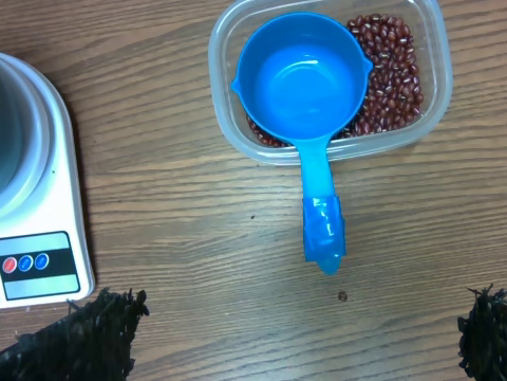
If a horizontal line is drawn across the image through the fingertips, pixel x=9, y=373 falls below it.
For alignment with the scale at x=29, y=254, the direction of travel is left.
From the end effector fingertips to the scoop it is 22 cm.
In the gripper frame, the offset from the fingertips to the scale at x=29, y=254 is 24 cm left, 10 cm down and 17 cm forward.
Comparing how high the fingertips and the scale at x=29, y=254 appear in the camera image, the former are lower.
